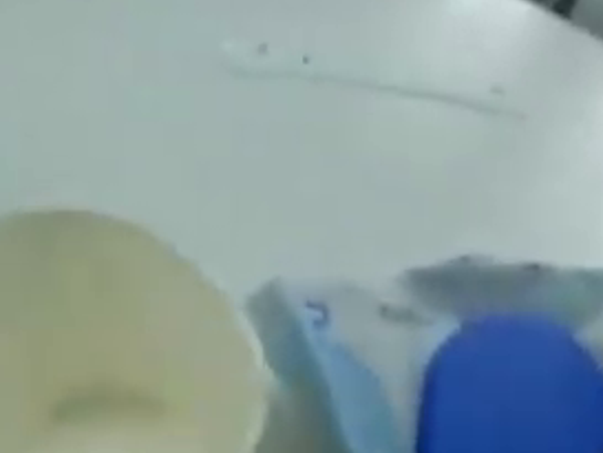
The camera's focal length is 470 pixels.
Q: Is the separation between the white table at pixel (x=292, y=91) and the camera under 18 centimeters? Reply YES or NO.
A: NO
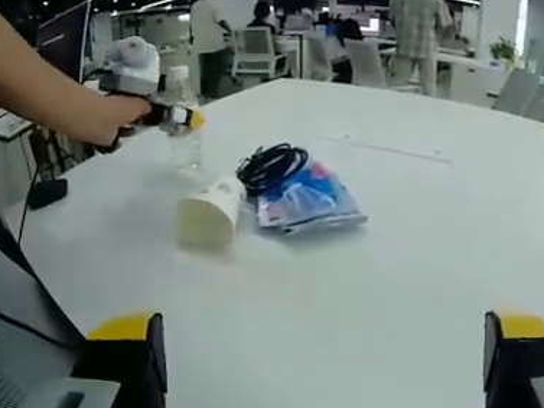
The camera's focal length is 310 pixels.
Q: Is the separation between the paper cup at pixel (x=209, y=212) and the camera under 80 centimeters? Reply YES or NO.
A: YES
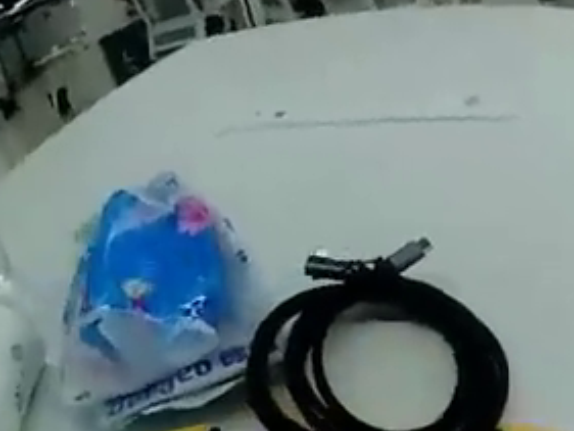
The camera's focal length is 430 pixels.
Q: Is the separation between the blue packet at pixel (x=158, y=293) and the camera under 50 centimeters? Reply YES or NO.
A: YES
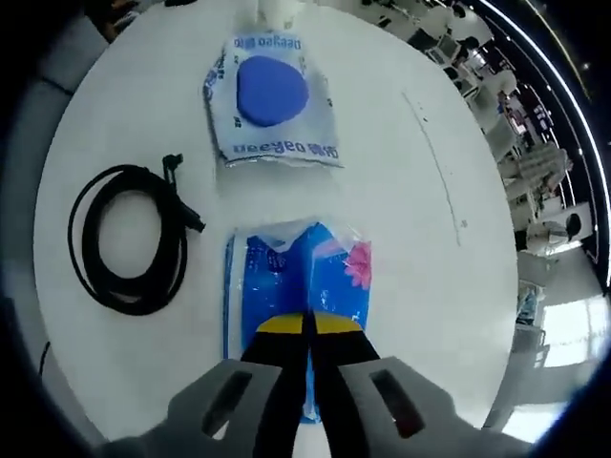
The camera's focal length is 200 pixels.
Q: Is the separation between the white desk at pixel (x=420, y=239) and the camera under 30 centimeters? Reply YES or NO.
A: YES
